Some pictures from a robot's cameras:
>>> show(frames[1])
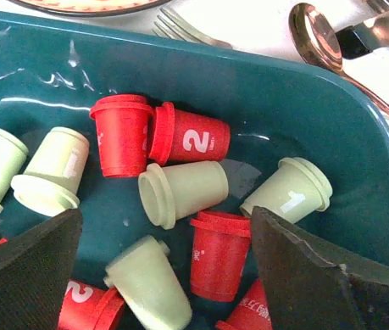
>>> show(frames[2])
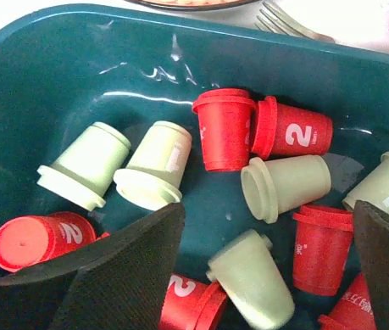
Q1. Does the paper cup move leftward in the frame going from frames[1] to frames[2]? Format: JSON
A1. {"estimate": "no"}

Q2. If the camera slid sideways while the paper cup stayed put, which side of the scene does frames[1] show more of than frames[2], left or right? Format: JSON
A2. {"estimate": "right"}

